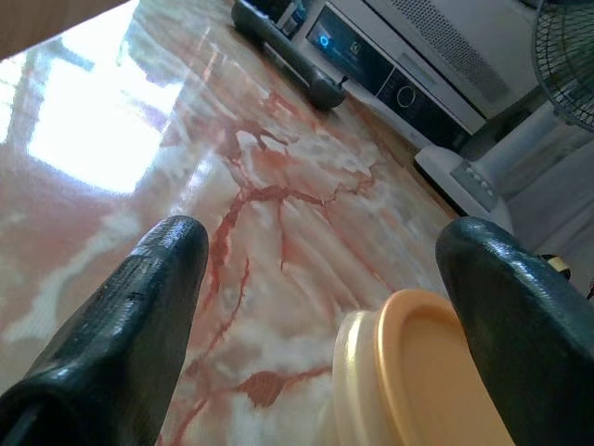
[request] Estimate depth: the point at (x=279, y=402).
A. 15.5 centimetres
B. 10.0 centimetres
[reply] A. 15.5 centimetres
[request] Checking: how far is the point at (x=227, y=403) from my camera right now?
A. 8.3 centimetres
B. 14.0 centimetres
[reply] B. 14.0 centimetres
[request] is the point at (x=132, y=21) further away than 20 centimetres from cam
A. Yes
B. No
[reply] A. Yes
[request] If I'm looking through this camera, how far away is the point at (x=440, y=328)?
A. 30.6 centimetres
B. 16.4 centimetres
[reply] B. 16.4 centimetres
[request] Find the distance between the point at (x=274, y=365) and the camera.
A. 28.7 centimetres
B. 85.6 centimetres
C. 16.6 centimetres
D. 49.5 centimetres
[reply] C. 16.6 centimetres
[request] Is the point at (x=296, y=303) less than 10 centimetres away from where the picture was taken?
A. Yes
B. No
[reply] B. No
